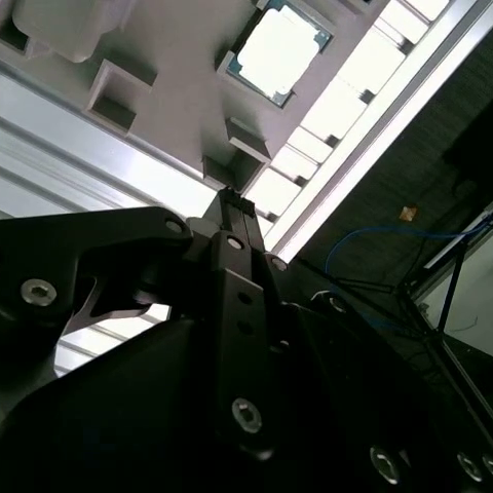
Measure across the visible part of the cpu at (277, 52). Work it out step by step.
True size ~ 4.3 cm
Endpoints: (250, 33), (304, 71)
Apparent size = sqrt((304 - 250)**2 + (71 - 33)**2) = 66 px
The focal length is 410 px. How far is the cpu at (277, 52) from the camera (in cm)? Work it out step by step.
Depth = focal length * true size / apparent size = 410 * 4.3 / 66 = 26.7 cm
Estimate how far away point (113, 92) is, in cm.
28.9
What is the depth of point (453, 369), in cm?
103.5
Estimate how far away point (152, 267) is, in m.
0.115
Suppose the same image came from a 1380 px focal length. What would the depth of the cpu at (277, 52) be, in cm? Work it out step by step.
Depth = focal length * true size / apparent size = 1380 * 4.3 / 66 = 89.9 cm
